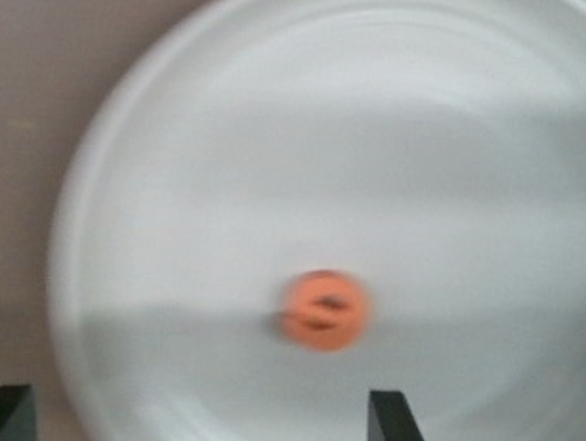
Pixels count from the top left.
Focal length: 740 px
(1) depth check: point (x=155, y=75) beyond point (x=520, y=207)? Reply YES or NO.
Solution: NO
(2) What depth does the camera see point (x=567, y=27) at? Give it in centimeters.
Solution: 21.4 centimetres
(3) Depth of the beige plate at (x=554, y=92) from the viewer? Give it in centimeters.
Solution: 22.8 centimetres
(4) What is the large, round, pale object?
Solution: A plate
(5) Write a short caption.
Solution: A blurry view from above of a small round orange object on a white plate.
(6) Compute the depth of point (x=531, y=210) in camera coordinates. Give it in centimeters.
Solution: 24.2 centimetres
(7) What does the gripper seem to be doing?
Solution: It seems to be moving over a plate, perhaps to pick up or put down a small orange object.
